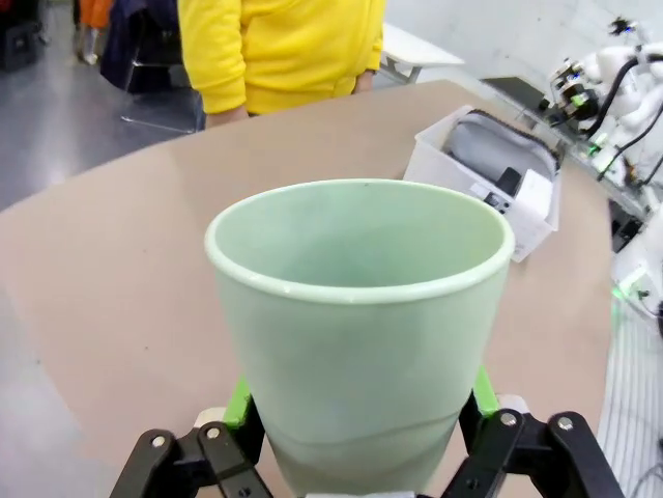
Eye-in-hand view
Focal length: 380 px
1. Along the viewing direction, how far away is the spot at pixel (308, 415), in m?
0.088 m.
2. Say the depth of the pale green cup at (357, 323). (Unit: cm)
7.0 cm.
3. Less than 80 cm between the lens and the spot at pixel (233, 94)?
Yes.
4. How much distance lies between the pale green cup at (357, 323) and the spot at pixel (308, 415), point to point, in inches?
1.3 in.
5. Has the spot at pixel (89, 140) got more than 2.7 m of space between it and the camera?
No.
